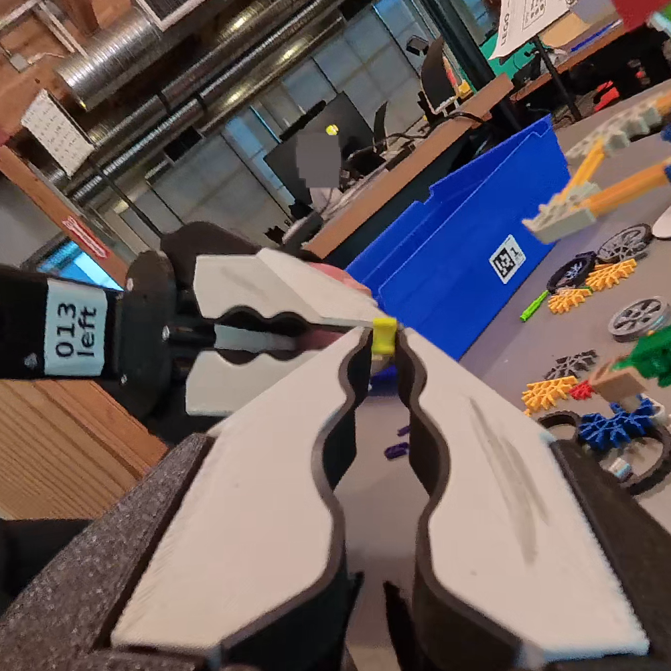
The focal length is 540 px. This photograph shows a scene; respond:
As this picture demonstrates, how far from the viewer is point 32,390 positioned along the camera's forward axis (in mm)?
730

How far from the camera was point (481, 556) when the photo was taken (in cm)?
6.9

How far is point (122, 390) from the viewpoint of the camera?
0.257m

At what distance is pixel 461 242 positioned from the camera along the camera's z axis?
0.489 meters

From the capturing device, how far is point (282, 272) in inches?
7.45

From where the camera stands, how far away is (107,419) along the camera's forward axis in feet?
2.592

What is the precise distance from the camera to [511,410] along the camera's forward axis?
99mm

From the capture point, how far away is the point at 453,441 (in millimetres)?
92
